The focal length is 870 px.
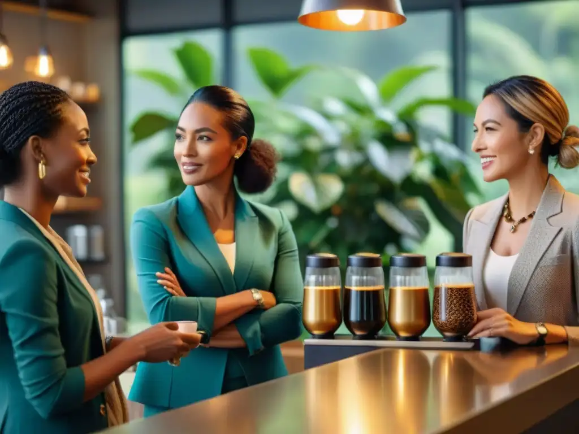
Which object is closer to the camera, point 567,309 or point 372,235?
point 567,309

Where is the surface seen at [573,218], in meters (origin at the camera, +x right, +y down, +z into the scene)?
(0.85, 0.00, 2.60)

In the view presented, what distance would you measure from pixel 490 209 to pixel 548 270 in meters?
0.33

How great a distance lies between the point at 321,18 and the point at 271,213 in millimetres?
644

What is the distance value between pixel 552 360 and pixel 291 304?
82 centimetres

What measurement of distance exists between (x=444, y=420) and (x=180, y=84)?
16.7 feet

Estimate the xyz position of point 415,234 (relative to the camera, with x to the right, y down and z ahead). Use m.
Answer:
(0.78, 0.11, 5.37)

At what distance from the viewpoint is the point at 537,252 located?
2.60m

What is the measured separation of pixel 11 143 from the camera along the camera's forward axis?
1911 mm

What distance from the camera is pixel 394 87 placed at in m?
5.63

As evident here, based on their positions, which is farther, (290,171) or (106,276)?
(106,276)

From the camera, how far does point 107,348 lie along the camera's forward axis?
2.08m

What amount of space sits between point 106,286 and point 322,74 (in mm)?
2409

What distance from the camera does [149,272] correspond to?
8.47 ft

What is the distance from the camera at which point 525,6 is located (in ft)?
19.8

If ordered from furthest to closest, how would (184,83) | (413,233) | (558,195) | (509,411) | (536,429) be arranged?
(184,83) → (413,233) → (558,195) → (536,429) → (509,411)

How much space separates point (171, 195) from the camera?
6145 millimetres

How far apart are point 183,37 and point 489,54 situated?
7.99ft

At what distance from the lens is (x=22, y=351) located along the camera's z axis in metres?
1.72

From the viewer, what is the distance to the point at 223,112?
2.68m

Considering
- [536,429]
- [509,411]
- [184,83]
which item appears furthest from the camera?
[184,83]

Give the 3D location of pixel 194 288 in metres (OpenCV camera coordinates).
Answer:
(-0.28, 0.21, 2.62)

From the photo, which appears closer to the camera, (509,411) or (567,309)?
(509,411)
